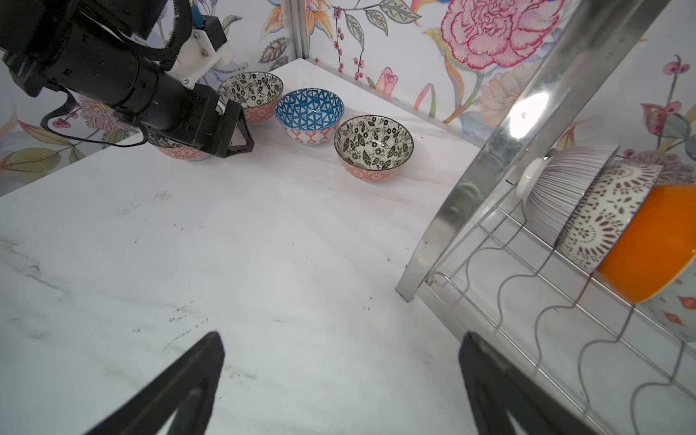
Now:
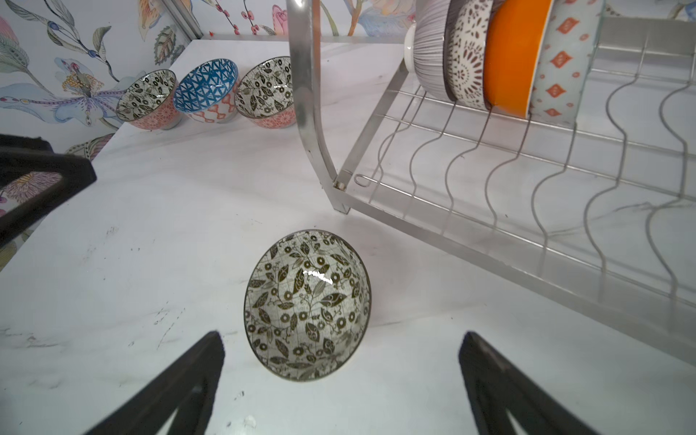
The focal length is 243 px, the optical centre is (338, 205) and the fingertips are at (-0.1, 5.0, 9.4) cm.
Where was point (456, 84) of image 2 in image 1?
[571, 237]
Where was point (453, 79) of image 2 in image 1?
[570, 231]
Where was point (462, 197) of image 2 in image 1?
[550, 358]
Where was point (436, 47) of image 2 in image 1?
[569, 198]
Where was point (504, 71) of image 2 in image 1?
[635, 255]
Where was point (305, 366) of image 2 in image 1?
out of view
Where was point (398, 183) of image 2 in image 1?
[484, 306]
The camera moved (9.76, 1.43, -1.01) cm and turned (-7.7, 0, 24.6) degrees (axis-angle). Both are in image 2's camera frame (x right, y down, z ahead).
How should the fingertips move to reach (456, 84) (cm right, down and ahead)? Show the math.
In image 1: (571, 237)
Lens distortion: small
Without the rotation = (571, 237) rotated by (7.7, 0, -24.6) degrees = (560, 104)
Disparity in x = 560 - 456 = 104 px
Pixels from centre = 560 - 338 = 222 px
Depth = (focal length · move right - pixels from centre · move ahead) / disparity = (243 · 9.76 - 222 · (-1.01)) / 104 = (2371.68 - (-224.22)) / 104 = 2595.9 / 104 = 25.0 cm
Right of the camera ≈ 12.0 cm
Down from the camera ≈ -11.7 cm
Offset = (right, down, depth) - fingertips = (12.0, -11.7, 25.0) - (-0.1, 5.0, 9.4) = (12.1, -16.7, 15.6) cm
Between the fingers? no
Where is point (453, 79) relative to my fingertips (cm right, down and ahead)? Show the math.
In image 1: (570, 231)
Lens distortion: small
Without the rotation = (570, 231) rotated by (7.7, 0, -24.6) degrees = (558, 98)
Disparity in x = 558 - 453 = 105 px
Pixels from centre = 558 - 338 = 220 px
Depth = (focal length · move right - pixels from centre · move ahead) / disparity = (243 · 9.76 - 220 · (-1.01)) / 105 = (2371.68 - (-222.2)) / 105 = 2593.88 / 105 = 24.7 cm
Right of the camera ≈ 11.7 cm
Down from the camera ≈ -12.0 cm
Offset = (right, down, depth) - fingertips = (11.7, -12.0, 24.7) - (-0.1, 5.0, 9.4) = (11.8, -17.0, 15.3) cm
Between the fingers? no
